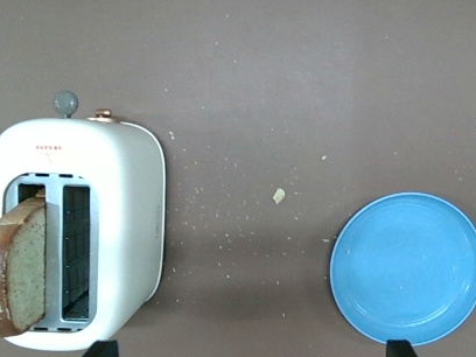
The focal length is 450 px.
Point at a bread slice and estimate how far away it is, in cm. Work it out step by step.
Position in the image: (13, 254)
Opposite edges: (12, 209), (12, 335)
Size in pixels = 335 - 209 = 126 px
Actual size ≈ 10.4 cm
Distance = focal length · actual size / size in pixels = 450 · 10.4 / 126 = 37.1 cm
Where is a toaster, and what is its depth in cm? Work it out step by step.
Position in the image: (96, 167)
Opposite edges: (58, 350), (71, 94)
Size in pixels = √((71 - 58)² + (350 - 94)²) = 256 px
Actual size ≈ 24.3 cm
Distance = focal length · actual size / size in pixels = 450 · 24.3 / 256 = 42.7 cm
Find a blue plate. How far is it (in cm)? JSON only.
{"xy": [410, 258], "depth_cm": 58.4}
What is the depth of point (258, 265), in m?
0.586
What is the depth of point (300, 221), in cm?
58.3
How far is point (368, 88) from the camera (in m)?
0.572
